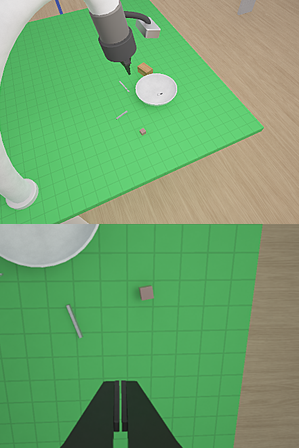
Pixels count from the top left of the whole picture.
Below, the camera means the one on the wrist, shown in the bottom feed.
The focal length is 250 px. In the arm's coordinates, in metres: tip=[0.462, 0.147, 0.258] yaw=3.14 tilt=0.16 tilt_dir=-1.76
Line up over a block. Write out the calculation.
Block: pixel (146, 292)
Where the gripper would land: (114, 299)
Offset right in the picture ≈ 0.045 m
Offset up in the picture ≈ 0.013 m
Picture right, in the arm's axes = (cos(yaw), sin(yaw)) = (cos(3.14), sin(3.14)) = (-1.000, 0.002)
Picture up, in the arm's axes = (-sin(yaw), cos(yaw)) = (-0.002, -1.000)
Move = offset right × picture right + offset up × picture up = 0.045 × (-1.000, 0.002) + 0.013 × (-0.002, -1.000) = (-0.045, -0.013) m
New position = tip + move = (0.462, 0.147) + (-0.045, -0.013) = (0.417, 0.134) m
Length of the move = √((-0.045)² + (-0.013)²) = 0.047 m
Lined up before moving (within 0.02 m)? 0.047 ≥ 0.02, so no
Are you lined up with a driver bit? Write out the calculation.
Driver bit: pixel (74, 320)
Where the gripper would land: (114, 299)
Offset right in the picture ≈ -0.061 m
Offset up in the picture ≈ -0.030 m
Picture right, in the arm's axes = (cos(yaw), sin(yaw)) = (cos(3.14), sin(3.14)) = (-1.000, 0.002)
Picture up, in the arm's axes = (-sin(yaw), cos(yaw)) = (-0.002, -1.000)
Move = offset right × picture right + offset up × picture up = -0.061 × (-1.000, 0.002) + (-0.030) × (-0.002, -1.000) = (0.061, 0.030) m
New position = tip + move = (0.462, 0.147) + (0.061, 0.030) = (0.523, 0.177) m
Length of the move = √(0.061² + 0.030²) = 0.068 m
Lined up (within 0.02 m)? 0.068 ≥ 0.02, so no
